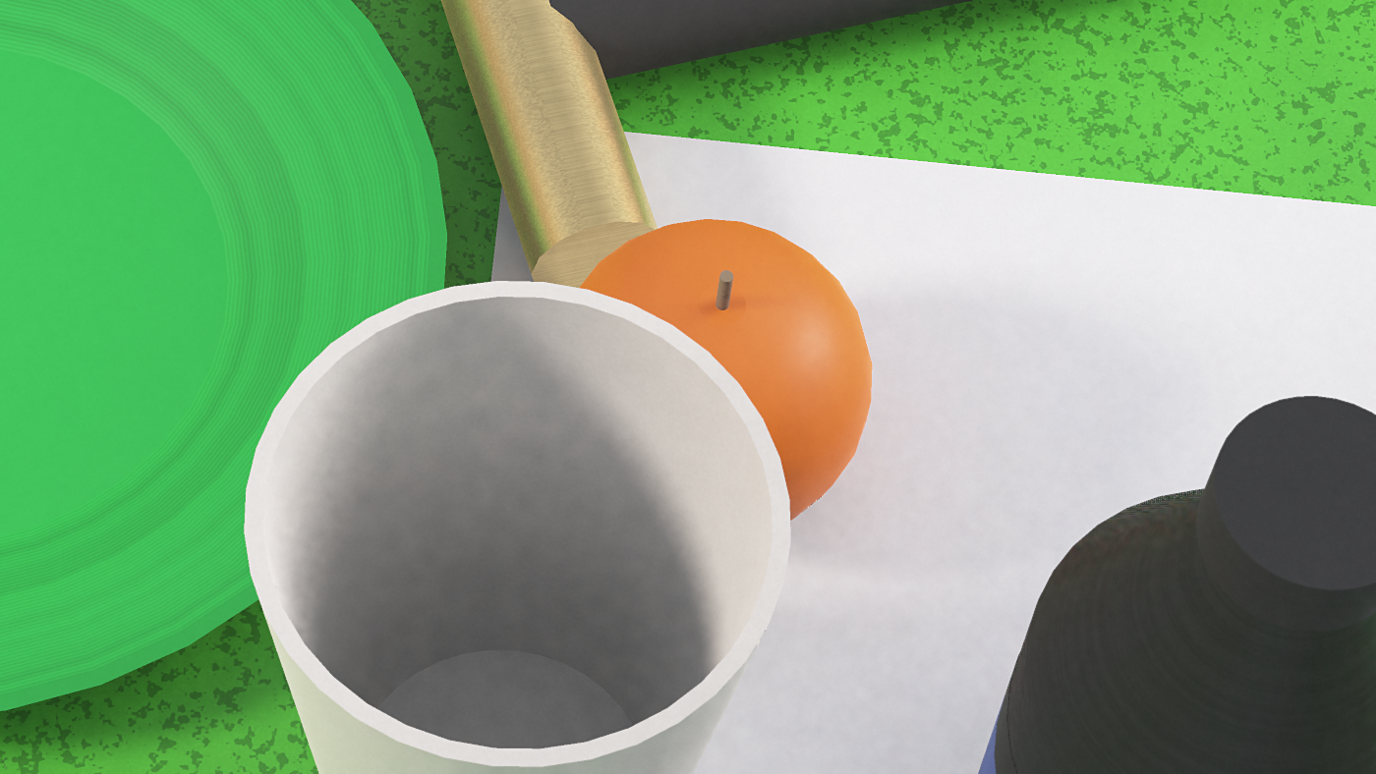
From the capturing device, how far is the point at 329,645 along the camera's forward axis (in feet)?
2.19

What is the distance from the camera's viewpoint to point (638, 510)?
2.176ft

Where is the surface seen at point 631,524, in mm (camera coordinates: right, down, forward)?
(-10, 24, 668)

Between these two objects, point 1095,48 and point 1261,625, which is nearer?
point 1261,625

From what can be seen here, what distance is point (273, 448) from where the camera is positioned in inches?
23.98

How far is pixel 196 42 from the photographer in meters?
0.77

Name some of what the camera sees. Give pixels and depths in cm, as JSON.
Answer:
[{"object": "cup", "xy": [515, 537], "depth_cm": 68.3}]

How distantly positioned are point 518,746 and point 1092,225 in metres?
0.17

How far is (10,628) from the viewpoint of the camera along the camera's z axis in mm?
701

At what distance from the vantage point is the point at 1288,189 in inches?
30.90

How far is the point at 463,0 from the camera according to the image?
0.77 m

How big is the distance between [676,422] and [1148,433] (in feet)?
0.48

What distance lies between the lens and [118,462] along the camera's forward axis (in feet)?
2.40

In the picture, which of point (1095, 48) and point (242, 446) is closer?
point (242, 446)

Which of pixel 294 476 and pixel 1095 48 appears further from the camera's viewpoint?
pixel 1095 48

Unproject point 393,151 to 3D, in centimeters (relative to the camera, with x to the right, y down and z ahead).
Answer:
(-5.8, -4.7, 75.3)

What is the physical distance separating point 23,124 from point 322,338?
0.08 m

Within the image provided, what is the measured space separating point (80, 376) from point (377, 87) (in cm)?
8.3
